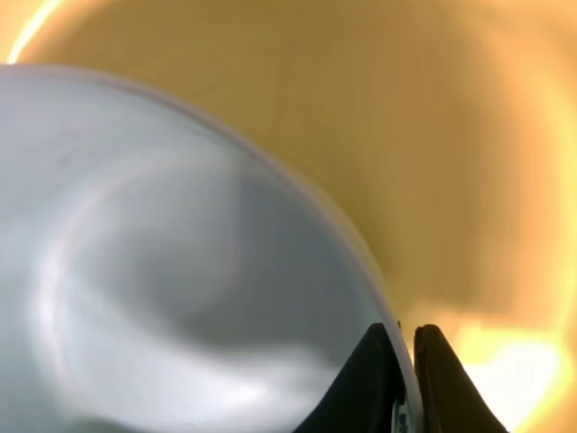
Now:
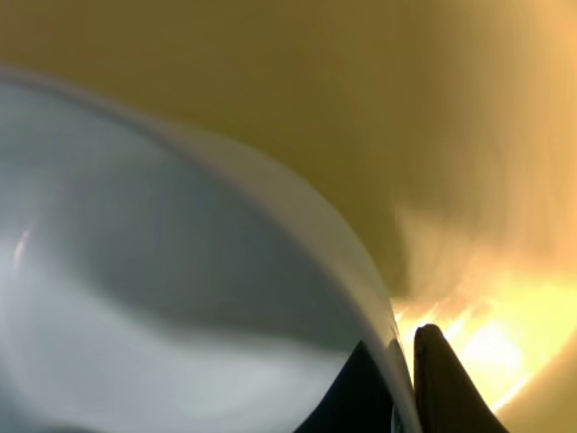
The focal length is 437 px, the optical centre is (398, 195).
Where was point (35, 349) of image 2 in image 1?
[51, 415]
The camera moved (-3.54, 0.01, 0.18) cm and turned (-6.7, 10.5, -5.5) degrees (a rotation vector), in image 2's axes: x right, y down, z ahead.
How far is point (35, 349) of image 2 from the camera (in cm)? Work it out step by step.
Same point in image 1: (51, 415)
Lens distortion: small
Without the rotation = (51, 415) rotated by (6.7, -10.5, 5.5) degrees = (-101, 347)
Disparity in x = -101 − 35 = -136 px
Pixels from centre = -101 − 398 = -499 px
Depth = (focal length × move right − pixels from centre × move ahead) ÷ disparity = (437 × (-3.54) − (-499) × 0.18) ÷ (-136) = (-1546.98 − (-89.82)) ÷ (-136) = -1457.16 ÷ (-136) = 10.7 cm
